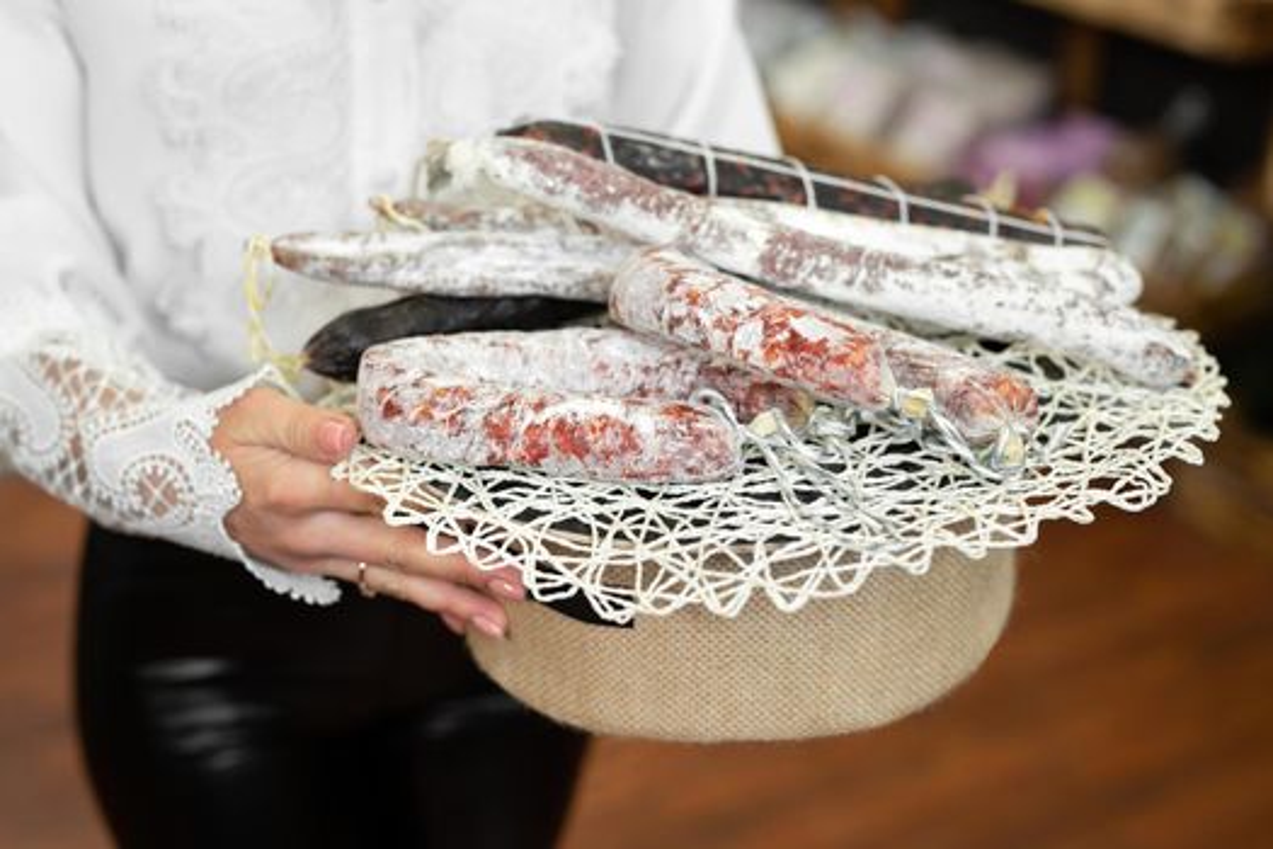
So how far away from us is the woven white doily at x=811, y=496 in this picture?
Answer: ~1315 millimeters
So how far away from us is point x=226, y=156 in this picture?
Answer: ~1582 millimeters
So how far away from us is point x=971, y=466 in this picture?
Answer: ~1321 millimeters
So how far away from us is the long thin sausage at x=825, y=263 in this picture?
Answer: ~1389 millimeters
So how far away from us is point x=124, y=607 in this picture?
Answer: ~1674 millimeters
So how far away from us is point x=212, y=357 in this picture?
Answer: ~1636 millimeters
